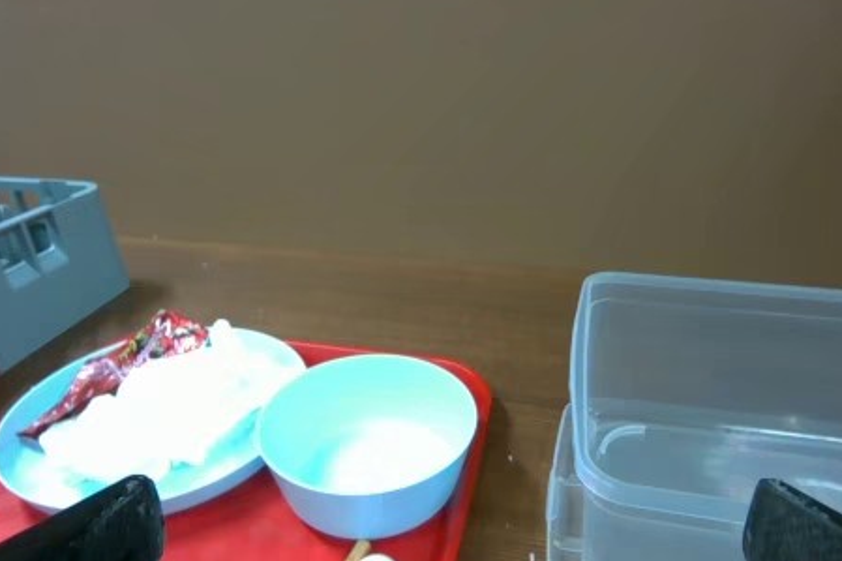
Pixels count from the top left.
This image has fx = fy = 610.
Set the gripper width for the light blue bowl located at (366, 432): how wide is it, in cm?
11.3
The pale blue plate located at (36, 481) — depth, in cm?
34.3
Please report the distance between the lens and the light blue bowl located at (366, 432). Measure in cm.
38.4
